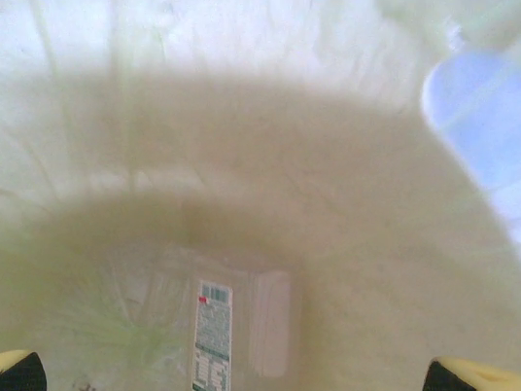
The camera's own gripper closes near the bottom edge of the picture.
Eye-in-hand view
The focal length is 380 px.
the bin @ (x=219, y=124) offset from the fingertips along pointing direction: 3.9 inches.
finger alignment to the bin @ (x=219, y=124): Left: 0.3 inches, then up: 1.6 inches.
